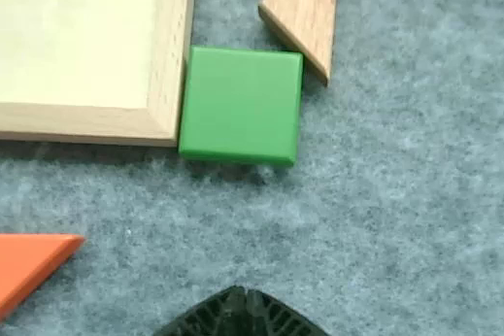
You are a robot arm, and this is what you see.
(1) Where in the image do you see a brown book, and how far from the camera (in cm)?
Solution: no brown book in view
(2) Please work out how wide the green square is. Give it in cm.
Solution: 3.5
